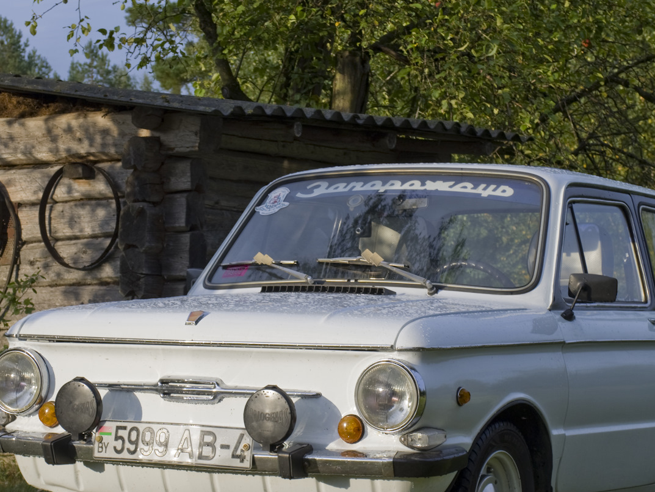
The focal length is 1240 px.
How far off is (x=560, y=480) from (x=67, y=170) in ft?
18.8

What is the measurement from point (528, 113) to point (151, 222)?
469cm

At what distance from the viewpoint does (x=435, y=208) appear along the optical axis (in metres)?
5.37

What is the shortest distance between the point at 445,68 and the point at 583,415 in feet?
28.7

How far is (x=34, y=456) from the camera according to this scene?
15.1 feet

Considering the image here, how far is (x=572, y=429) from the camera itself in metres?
4.97

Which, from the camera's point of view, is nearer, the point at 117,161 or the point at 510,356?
the point at 510,356

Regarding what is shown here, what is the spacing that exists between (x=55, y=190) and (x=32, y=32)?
5935 mm

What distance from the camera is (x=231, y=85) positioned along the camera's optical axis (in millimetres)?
16563

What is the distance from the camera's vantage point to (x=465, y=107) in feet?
42.2

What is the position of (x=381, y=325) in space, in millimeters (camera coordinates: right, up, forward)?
(178, -264, 4114)

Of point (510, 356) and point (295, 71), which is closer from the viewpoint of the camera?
point (510, 356)

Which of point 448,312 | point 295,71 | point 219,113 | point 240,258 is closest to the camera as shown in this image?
point 448,312

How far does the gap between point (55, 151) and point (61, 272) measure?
38.4 inches

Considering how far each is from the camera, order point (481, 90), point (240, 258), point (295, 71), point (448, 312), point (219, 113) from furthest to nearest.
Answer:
point (295, 71)
point (481, 90)
point (219, 113)
point (240, 258)
point (448, 312)

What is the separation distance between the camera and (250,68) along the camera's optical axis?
68.3 feet

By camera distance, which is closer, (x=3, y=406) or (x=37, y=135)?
(x=3, y=406)

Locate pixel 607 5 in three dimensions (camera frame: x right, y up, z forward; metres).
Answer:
(3.32, 2.84, 14.90)

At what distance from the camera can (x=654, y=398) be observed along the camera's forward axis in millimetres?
5549

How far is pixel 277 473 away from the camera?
407cm

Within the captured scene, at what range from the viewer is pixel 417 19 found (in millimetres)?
14598

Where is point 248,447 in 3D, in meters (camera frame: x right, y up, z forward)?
(-0.27, -0.68, 4.15)

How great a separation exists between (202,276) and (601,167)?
991 cm
